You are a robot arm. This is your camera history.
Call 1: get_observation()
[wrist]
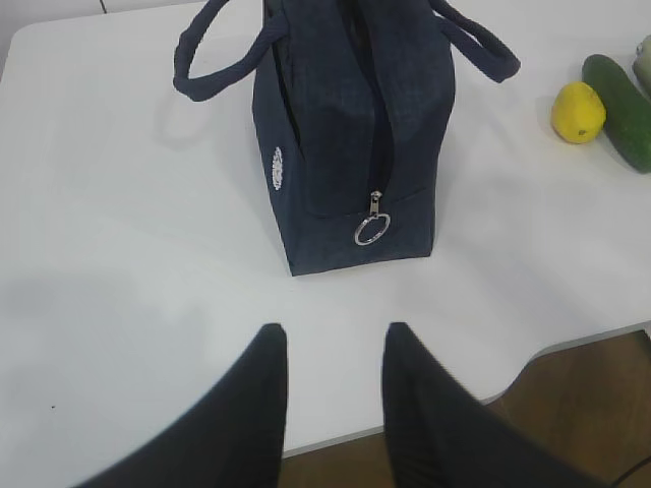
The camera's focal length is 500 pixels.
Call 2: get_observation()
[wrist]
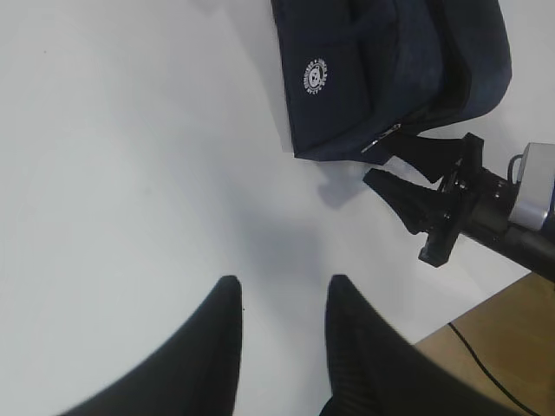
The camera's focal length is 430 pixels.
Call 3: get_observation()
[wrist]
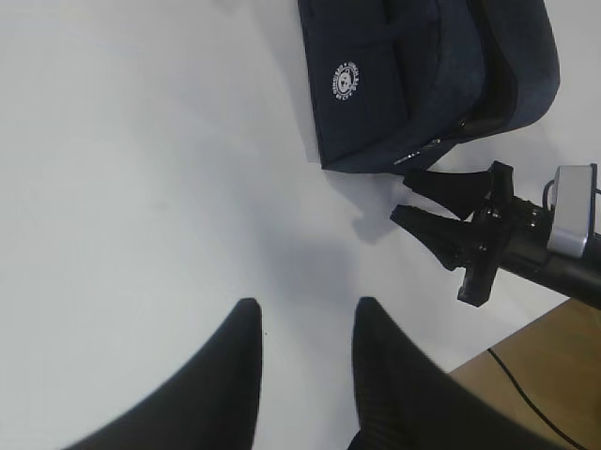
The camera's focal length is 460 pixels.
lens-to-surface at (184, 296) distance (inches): 16
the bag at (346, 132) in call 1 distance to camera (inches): 12
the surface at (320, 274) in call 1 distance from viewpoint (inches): 17
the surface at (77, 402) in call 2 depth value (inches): 15
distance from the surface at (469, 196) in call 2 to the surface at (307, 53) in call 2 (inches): 8
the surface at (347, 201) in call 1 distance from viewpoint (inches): 14
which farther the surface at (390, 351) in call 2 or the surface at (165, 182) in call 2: surface at (165, 182) in call 2
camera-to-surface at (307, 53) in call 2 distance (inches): 16
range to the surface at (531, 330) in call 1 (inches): 15
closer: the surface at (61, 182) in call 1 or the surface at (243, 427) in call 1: surface at (243, 427) in call 1
